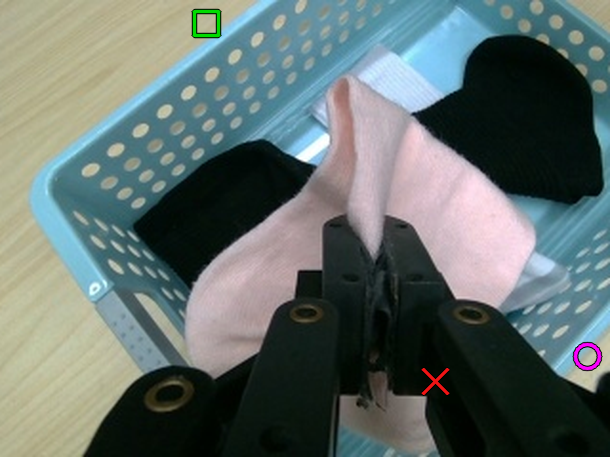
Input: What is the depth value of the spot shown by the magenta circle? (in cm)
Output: 22.9 centimeters.
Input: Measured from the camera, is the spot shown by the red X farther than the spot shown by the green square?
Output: No.
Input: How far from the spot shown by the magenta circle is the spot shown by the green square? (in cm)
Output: 33.3 centimeters.
